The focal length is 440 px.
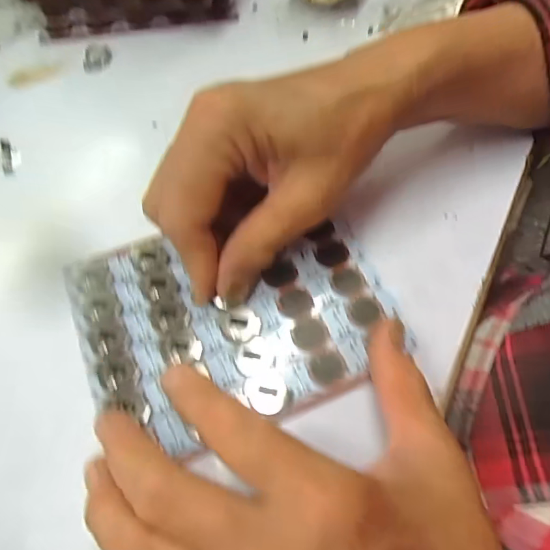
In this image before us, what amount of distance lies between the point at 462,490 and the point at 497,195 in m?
0.173

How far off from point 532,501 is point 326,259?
144 mm

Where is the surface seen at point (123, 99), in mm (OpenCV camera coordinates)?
(-113, -131, 331)

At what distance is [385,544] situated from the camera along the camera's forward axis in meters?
0.135

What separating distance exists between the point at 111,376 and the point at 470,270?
18.8cm

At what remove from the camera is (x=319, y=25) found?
0.338 m

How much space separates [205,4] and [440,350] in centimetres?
29.8

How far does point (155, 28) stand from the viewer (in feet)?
1.109

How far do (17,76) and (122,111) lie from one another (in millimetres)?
71

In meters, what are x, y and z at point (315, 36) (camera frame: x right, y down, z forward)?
(0.030, -0.179, 0.332)

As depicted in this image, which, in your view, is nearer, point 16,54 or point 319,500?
point 319,500

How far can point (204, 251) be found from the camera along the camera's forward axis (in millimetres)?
196

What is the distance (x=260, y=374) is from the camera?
0.674 ft

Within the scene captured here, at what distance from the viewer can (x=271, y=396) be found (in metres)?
0.199

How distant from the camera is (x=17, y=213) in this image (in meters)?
0.340

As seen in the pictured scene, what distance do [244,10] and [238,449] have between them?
32.5 cm

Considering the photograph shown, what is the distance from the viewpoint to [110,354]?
8.16 inches

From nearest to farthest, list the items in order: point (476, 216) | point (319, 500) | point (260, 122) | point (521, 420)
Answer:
point (319, 500)
point (260, 122)
point (521, 420)
point (476, 216)

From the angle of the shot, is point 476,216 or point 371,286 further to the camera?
point 476,216

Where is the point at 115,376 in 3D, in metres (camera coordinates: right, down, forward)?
(-0.073, 0.046, 0.201)

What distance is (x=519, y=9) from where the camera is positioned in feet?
0.747

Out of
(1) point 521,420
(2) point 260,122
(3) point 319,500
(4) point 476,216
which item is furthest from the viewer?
(4) point 476,216

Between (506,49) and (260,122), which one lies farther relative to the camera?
(506,49)
